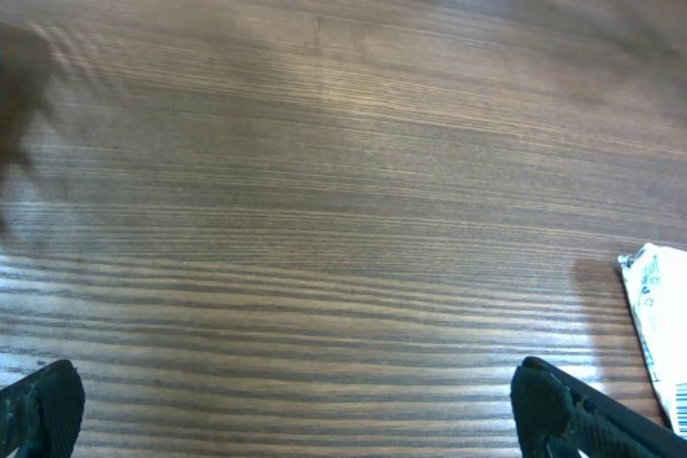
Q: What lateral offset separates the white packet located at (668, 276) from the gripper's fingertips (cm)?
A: 21.5 right
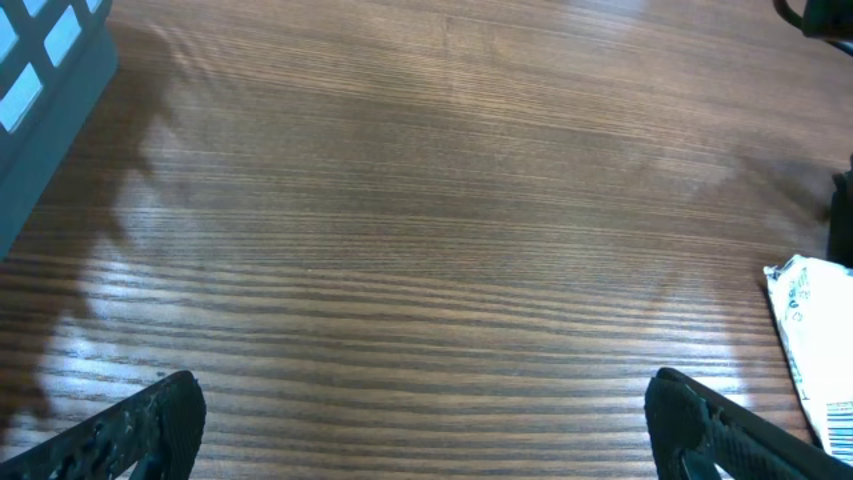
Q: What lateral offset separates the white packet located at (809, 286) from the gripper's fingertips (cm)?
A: 21.6 right
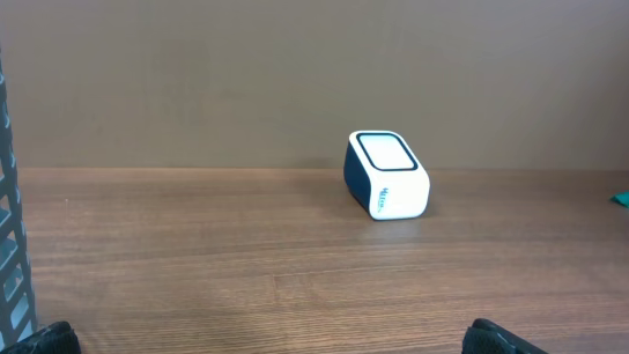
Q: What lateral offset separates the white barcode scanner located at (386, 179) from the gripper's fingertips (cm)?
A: 14.6 right
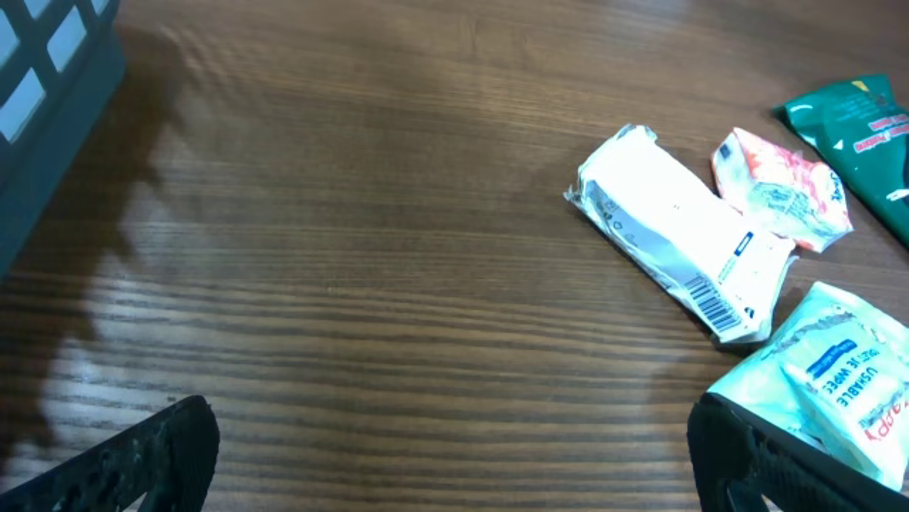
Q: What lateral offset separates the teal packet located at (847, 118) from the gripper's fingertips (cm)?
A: 29.0 right
